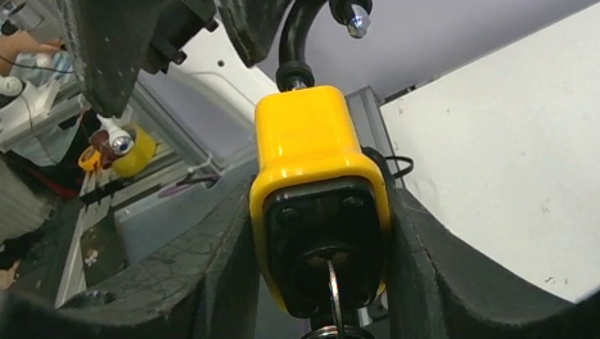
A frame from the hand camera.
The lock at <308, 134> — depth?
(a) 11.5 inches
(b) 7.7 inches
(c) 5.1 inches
(c)
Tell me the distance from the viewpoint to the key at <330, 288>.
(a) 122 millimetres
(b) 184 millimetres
(a)
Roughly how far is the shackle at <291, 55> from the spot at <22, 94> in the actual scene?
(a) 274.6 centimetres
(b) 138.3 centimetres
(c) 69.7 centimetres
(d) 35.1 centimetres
(b)
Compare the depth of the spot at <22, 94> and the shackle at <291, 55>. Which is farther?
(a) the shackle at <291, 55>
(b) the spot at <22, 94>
(b)
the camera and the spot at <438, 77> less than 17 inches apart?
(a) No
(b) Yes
(a)
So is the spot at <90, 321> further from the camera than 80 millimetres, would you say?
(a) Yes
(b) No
(b)
